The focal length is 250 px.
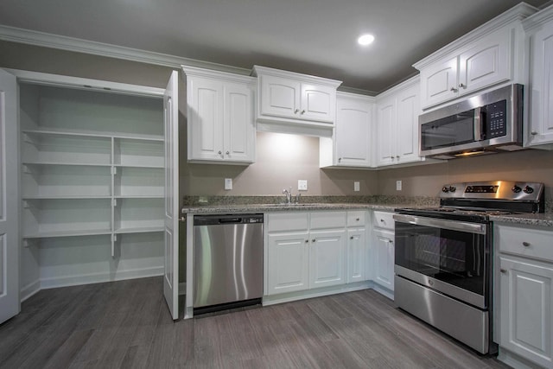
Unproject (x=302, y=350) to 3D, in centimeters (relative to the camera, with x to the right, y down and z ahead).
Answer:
(18, 113, 170)

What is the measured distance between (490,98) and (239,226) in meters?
2.20

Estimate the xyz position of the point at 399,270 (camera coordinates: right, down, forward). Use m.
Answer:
(1.13, 0.79, 2.29)

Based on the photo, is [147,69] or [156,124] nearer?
[147,69]

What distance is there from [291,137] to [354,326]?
209 cm

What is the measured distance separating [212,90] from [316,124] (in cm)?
118

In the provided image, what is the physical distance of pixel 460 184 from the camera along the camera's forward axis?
239cm

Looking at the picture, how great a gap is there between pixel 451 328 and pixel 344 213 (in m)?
1.23

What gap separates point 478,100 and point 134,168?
3.58 metres

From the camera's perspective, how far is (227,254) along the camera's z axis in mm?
2219

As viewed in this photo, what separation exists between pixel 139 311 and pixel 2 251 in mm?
1172

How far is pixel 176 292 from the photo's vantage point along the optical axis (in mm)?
2070

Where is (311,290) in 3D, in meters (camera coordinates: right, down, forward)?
(0.36, 1.08, 2.54)

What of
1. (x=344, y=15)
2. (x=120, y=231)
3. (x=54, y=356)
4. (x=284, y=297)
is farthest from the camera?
(x=120, y=231)

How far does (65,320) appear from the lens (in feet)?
6.86

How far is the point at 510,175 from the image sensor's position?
2.05 m

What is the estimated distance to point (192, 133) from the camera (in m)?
2.42

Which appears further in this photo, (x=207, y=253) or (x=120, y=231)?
(x=120, y=231)

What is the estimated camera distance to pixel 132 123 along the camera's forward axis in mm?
3111

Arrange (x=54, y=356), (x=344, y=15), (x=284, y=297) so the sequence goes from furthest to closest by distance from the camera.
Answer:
1. (x=284, y=297)
2. (x=344, y=15)
3. (x=54, y=356)

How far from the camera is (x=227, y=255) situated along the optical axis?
87.4 inches

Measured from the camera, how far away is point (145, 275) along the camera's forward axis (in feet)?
10.4
